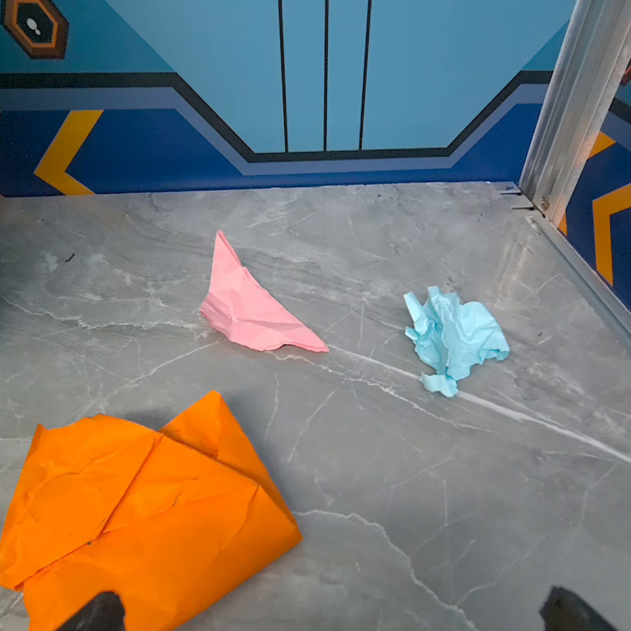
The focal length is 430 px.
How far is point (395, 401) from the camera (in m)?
0.237
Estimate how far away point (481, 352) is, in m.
0.254
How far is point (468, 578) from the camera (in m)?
0.177
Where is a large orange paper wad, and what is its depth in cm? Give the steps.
Pixel: (155, 516)
Edges: (67, 426), (184, 622)
Span in pixels = √((184 - 67)² + (622 - 426)²) = 228 px
Actual span ≈ 9.2 cm
Distance from the camera = focal length × actual span / span in pixels = 430 × 9.2 / 228 = 17.4 cm
